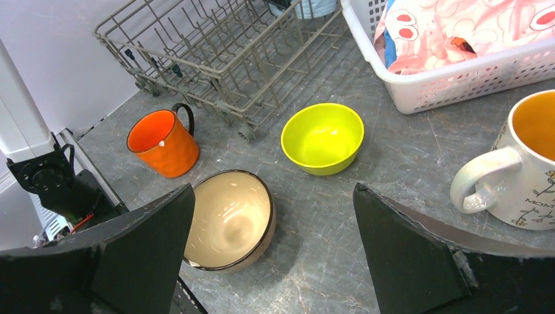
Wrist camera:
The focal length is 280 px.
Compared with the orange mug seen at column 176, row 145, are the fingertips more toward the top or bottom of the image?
The fingertips are closer to the bottom edge than the orange mug seen at column 176, row 145.
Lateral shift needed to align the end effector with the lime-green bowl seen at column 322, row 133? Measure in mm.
73mm right, approximately.
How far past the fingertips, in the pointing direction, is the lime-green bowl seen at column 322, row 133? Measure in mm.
222mm ahead.
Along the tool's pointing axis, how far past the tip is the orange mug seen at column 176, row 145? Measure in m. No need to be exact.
Around 0.22m to go.
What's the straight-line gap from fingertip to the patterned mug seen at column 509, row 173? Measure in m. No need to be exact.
approx 0.23m
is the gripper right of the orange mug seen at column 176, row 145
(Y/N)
Y
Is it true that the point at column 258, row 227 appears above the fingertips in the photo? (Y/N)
N.
